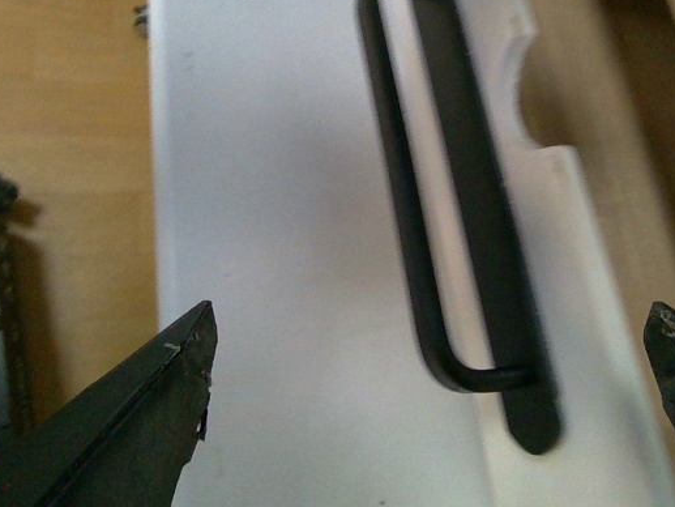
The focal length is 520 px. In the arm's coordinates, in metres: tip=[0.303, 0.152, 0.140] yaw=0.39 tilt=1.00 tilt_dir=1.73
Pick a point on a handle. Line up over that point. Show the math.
Handle: at (504, 290)
Where the gripper would land: (257, 395)
Error right in the image ≈ 0.056 m
Error up in the image ≈ 0.025 m
Image right, in the arm's axes = (cos(yaw), sin(yaw)) = (cos(0.39), sin(0.39)) = (0.925, 0.380)
Image up, in the arm's axes = (-sin(yaw), cos(yaw)) = (-0.380, 0.925)
Move = error right × image right + error up × image up = 0.056 × (0.925, 0.380) + 0.025 × (-0.380, 0.925) = (0.042, 0.044) m
New position = tip + move = (0.303, 0.152) + (0.042, 0.044) = (0.345, 0.196) m
Distance to move = √(0.042² + 0.044²) = 0.061 m
Already lined up (within 0.02 m)? 0.061 ≥ 0.02, so no
